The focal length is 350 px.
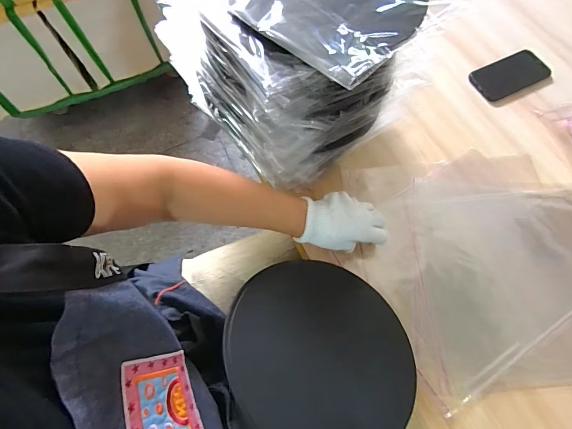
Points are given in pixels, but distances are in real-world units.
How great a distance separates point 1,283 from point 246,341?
398mm

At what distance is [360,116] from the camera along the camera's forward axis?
0.490 meters

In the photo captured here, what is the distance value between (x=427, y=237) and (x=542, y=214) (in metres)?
0.189

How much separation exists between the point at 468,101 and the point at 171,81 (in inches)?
52.10

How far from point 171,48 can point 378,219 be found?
42.1 centimetres

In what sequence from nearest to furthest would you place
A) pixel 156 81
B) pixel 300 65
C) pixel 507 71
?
pixel 300 65 < pixel 507 71 < pixel 156 81

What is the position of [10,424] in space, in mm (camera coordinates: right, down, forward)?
(-142, 108, 183)

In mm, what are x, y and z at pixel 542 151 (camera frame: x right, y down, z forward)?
(458, -113, 632)

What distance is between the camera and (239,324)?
1.832 ft

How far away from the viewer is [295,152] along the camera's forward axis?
0.467 metres

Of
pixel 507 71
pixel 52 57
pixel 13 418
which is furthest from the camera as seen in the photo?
pixel 52 57

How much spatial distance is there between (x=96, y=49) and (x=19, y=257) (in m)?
1.460

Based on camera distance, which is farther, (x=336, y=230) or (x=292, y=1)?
(x=336, y=230)

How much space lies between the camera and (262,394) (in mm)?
511

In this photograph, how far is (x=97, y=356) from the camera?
24.9 cm

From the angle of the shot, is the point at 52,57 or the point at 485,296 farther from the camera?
the point at 52,57

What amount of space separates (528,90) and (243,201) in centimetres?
60.9

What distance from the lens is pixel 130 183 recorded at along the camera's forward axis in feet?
1.139

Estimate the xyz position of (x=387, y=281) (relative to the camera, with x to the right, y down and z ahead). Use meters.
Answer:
(0.164, 0.107, 0.567)

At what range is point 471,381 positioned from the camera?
485 mm

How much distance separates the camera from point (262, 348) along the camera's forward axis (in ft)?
1.797

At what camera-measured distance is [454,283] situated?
55.4 cm

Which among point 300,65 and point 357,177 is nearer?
point 300,65
